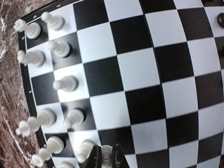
Query: Which is the closer of the two, the board at (141, 68) or the white pawn at (106, 162)? Reply in plain English.
Result: The nearer one is the white pawn.
Query: Tell me the distance between the camera and the point at (119, 40). Reply in plain English.
Result: It's about 115 millimetres away.
Query: How far off is the point at (63, 37) from whoever took this picture? Reply in plain English.
Result: Approximately 122 millimetres.
Query: What's the distance between the board at (141, 68) and the white pawn at (106, 162)? Reply in plain English.
Result: Roughly 78 millimetres.
Query: The point at (151, 133) is how far from the point at (21, 12)? Reply in plain English.
Result: I get 218 millimetres.
Query: how far is it the point at (69, 165) to the point at (182, 44)
Reply in plain English.
Result: Looks like 167 millimetres.
Query: does the point at (69, 165) sit further than 220 millimetres away from the lens
True or false?
Result: False.
